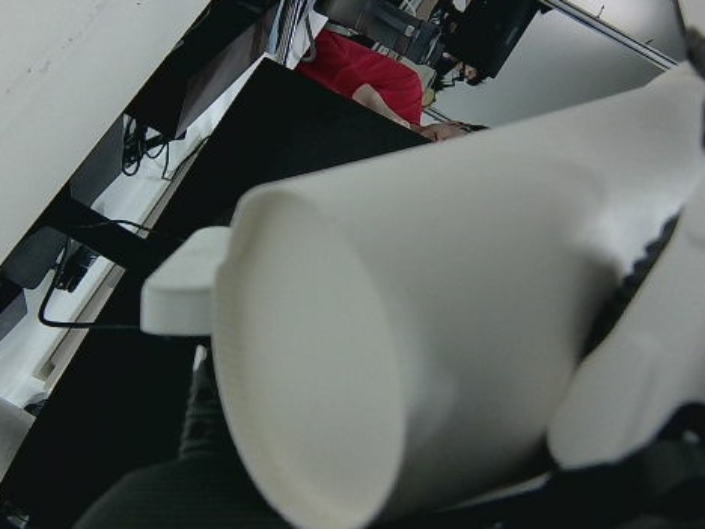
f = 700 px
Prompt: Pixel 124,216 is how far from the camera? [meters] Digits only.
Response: 0.92

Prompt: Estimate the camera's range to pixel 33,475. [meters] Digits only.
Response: 0.69

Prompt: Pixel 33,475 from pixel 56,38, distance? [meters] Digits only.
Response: 0.46

